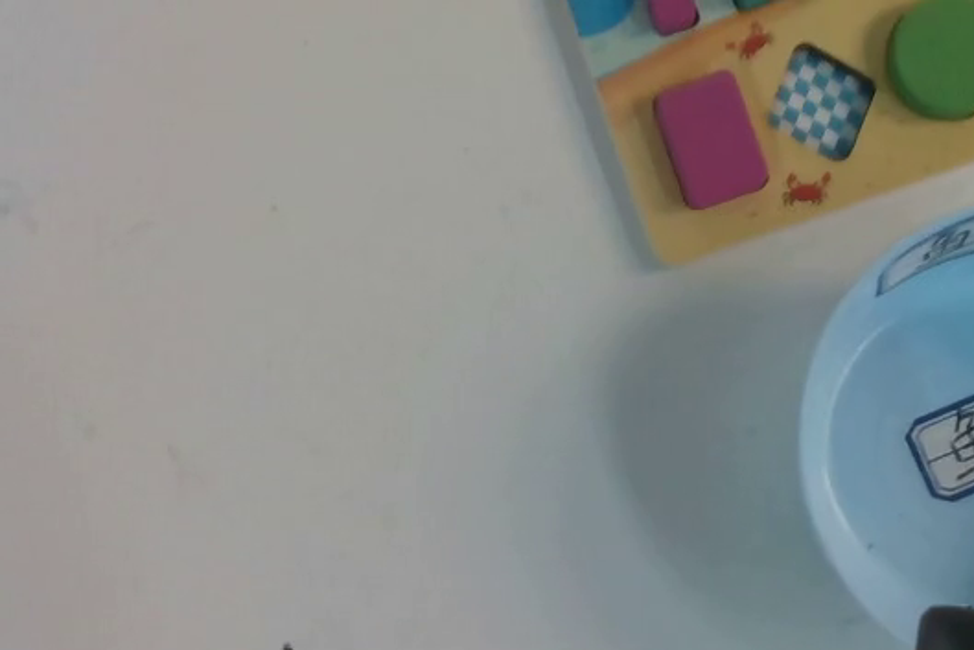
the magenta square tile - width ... 2.5cm
